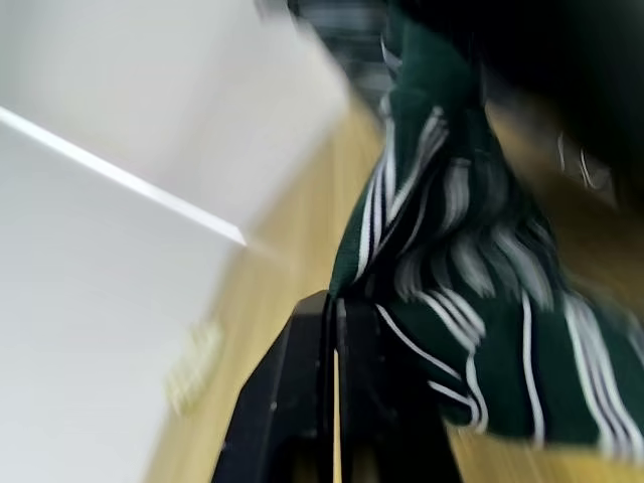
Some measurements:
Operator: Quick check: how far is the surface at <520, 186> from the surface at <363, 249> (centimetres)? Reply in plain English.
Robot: Around 10.6 cm.
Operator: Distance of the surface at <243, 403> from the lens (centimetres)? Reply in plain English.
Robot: About 6.0 cm from the camera.
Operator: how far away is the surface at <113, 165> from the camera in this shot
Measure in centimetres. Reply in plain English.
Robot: 96.6 cm from the camera.
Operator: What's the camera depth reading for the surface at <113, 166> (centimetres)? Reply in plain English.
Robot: The depth is 96.9 cm.
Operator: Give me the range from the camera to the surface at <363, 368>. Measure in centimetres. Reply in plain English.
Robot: Approximately 6.2 cm.
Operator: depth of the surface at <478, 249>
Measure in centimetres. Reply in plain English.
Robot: That's 12.5 cm.
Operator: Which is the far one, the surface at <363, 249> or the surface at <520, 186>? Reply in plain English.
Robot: The more distant is the surface at <520, 186>.
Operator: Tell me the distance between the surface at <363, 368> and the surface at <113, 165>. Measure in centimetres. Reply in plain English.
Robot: 117.8 cm
